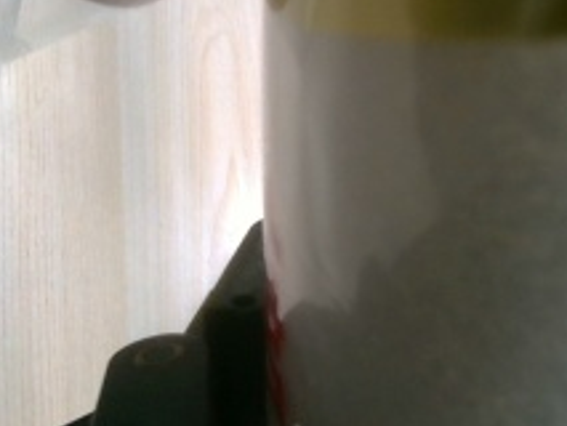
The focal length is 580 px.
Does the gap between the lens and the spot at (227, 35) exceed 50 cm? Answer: no
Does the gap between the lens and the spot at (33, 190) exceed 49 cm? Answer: no
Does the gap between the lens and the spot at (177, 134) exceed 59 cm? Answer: no
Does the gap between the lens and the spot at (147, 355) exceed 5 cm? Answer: yes
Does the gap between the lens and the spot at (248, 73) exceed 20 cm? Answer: yes
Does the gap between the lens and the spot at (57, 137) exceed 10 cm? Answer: yes
